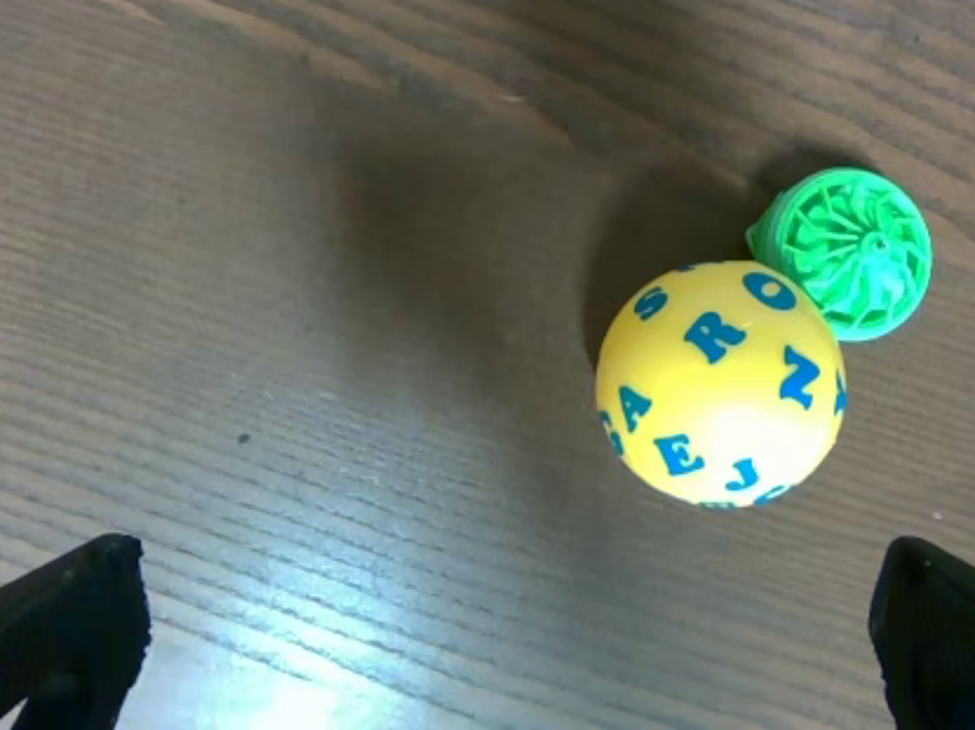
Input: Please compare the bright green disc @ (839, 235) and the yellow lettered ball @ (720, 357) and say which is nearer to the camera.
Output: The yellow lettered ball.
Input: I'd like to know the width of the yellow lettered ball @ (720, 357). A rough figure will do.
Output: 6 cm.
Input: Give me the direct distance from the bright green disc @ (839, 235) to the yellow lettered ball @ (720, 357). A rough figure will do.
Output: 7 cm.
